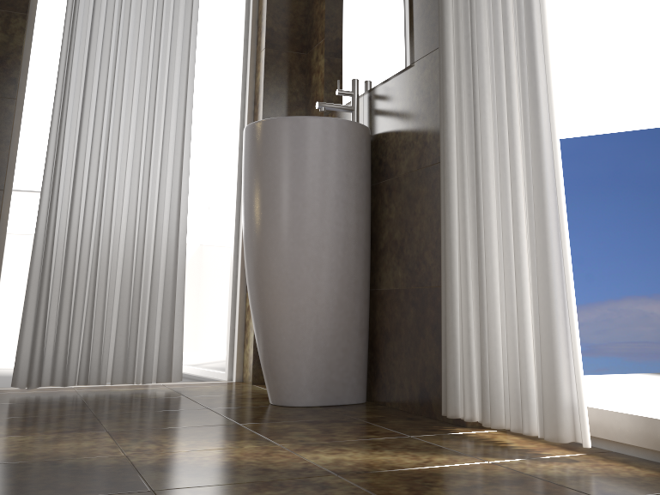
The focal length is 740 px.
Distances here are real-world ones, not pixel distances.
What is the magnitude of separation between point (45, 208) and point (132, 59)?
2.25 ft

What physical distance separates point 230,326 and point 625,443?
1963 mm

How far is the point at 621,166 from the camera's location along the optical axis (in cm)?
1551

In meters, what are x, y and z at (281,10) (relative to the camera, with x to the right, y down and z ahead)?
(-0.23, -1.08, 3.31)

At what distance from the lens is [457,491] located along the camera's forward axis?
1.36 m

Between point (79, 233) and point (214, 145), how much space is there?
962 mm

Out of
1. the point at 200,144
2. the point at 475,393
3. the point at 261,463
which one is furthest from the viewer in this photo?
the point at 200,144

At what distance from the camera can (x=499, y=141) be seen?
184 centimetres

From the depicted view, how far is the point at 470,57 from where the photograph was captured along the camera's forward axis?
1976mm

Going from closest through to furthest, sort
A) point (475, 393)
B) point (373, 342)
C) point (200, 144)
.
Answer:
point (475, 393)
point (373, 342)
point (200, 144)

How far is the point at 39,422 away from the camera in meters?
2.12

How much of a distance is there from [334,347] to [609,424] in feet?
3.11

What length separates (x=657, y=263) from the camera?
49.5 ft

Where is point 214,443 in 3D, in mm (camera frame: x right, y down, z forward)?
(-258, 429, 1810)

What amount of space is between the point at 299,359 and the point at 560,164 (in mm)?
1110

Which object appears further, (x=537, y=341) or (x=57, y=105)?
(x=57, y=105)

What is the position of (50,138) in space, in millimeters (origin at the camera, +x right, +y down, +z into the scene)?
(-1078, -417, 2853)

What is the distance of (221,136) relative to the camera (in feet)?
11.9

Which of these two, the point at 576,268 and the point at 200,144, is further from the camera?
the point at 576,268

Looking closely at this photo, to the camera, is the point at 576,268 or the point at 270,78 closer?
the point at 270,78

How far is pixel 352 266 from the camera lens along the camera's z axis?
2.46m

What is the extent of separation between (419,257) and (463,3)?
0.78m

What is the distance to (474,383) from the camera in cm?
194
